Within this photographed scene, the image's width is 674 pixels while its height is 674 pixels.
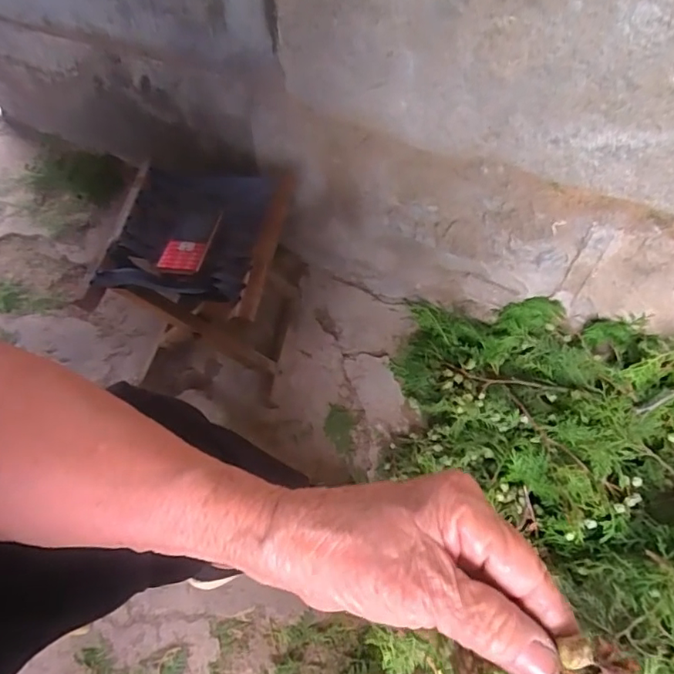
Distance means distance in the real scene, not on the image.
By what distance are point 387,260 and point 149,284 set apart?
0.44 meters

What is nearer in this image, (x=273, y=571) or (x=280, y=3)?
(x=273, y=571)

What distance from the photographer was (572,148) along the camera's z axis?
675mm

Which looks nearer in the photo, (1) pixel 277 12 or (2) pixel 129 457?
(2) pixel 129 457

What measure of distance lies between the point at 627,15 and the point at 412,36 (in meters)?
0.25

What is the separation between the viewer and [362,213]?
2.931 feet

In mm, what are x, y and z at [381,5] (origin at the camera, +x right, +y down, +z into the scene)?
(57, -429, 663)

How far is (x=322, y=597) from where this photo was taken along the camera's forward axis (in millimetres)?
210

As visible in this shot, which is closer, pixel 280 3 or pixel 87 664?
pixel 87 664

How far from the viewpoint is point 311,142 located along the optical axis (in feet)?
2.88

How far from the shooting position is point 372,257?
0.94 meters

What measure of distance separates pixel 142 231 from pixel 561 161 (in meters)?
0.57

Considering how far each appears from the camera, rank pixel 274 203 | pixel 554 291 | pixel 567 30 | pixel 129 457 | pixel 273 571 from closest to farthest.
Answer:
1. pixel 273 571
2. pixel 129 457
3. pixel 567 30
4. pixel 274 203
5. pixel 554 291

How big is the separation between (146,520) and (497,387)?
63.0 centimetres

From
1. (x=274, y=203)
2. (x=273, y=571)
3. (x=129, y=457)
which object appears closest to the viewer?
(x=273, y=571)

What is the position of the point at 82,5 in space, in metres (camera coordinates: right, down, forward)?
(-0.453, -0.592, 0.915)

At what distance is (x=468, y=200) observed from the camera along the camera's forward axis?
76.0cm

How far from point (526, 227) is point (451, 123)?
0.19 metres

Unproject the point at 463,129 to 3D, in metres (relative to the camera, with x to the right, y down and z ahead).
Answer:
(0.184, -0.300, 0.741)

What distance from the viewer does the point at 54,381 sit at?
0.847 feet

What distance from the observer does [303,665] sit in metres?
0.62

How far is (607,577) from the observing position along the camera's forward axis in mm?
600

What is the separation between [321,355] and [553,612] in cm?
67.6
